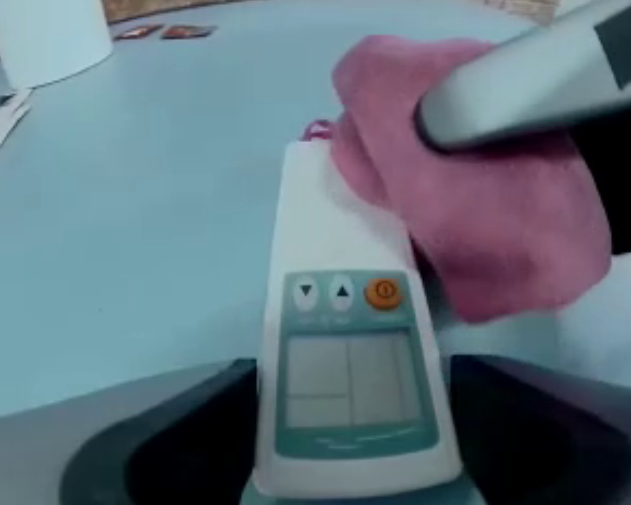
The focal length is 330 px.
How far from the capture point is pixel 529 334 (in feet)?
0.389

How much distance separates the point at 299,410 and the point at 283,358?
0.015 metres

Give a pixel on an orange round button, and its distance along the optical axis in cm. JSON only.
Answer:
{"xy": [381, 292], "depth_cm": 10.2}

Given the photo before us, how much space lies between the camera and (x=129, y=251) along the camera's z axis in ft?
0.491

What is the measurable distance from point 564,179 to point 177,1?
67.1 centimetres

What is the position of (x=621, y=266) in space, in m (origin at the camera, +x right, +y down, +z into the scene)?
(0.156, 0.014, 0.130)

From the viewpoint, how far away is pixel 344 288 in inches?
4.08

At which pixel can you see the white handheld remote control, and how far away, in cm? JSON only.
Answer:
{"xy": [347, 351], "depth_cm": 9.6}

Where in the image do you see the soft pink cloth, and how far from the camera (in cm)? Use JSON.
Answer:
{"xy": [499, 220], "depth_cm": 9.1}

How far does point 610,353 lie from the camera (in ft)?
0.351

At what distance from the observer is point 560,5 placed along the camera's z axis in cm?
99.6

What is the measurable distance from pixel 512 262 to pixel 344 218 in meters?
0.056

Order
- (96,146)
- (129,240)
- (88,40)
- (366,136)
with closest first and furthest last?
(366,136)
(129,240)
(96,146)
(88,40)

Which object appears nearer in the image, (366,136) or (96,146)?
(366,136)

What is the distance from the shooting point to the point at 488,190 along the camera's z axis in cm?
9.2

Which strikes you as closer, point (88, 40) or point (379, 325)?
point (379, 325)

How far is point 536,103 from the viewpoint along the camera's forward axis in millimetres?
71

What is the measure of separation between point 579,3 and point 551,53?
5.667ft

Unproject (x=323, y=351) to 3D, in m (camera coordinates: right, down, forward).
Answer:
(0.002, 0.029, 0.097)

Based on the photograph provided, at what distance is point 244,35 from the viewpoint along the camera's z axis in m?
0.355
